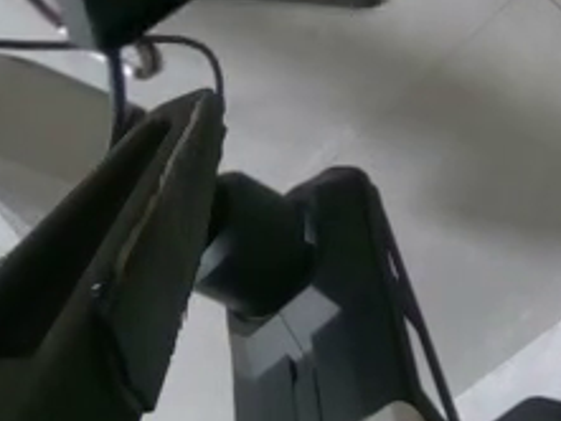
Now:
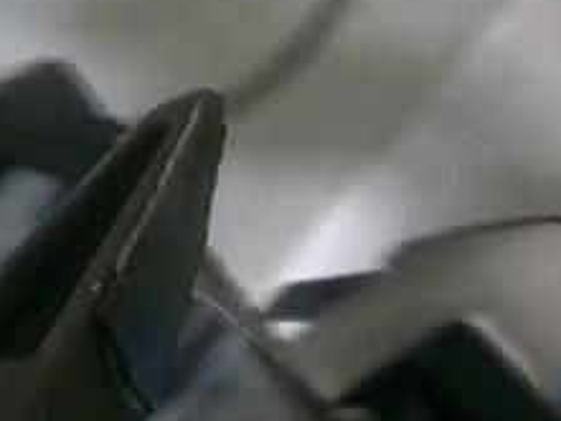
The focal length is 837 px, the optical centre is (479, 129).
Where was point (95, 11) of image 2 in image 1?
[413, 94]
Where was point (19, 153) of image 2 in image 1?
[315, 269]
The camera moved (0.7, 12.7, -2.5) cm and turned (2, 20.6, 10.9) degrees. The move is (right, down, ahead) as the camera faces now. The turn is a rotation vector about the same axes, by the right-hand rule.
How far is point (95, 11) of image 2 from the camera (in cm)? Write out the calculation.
Match in image 1: (413, 94)
Lens distortion: small
With the camera's turn undone = (413, 94) rotated by (-2, -20.6, -10.9) degrees = (86, 167)
Disparity in y = 167 - 11 = 156 px
Pixels from centre = 167 - 129 = 38 px
Depth = (focal length * move down - pixels from centre * move ahead) / disparity = (837 * 12.7 - 38 * (-2.5)) / 156 = (10629.9 - (-95)) / 156 = 10724.9 / 156 = 68.7 cm
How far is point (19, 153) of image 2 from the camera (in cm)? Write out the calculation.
Match in image 1: (315, 269)
Lens distortion: small
With the camera's turn undone = (315, 269) rotated by (-2, -20.6, -10.9) degrees = (1, 387)
Disparity in y = 387 - 153 = 234 px
Pixels from centre = 387 - 129 = 258 px
Depth = (focal length * move down - pixels from centre * move ahead) / disparity = (837 * 12.7 - 258 * (-2.5)) / 234 = (10629.9 - (-645)) / 234 = 11274.9 / 234 = 48.2 cm
